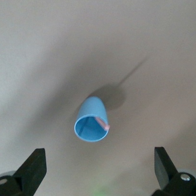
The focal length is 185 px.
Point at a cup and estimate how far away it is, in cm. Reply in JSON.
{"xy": [92, 121], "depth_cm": 47.9}
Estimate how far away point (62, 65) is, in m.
0.450
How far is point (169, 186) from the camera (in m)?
0.097
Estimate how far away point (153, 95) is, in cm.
50.9
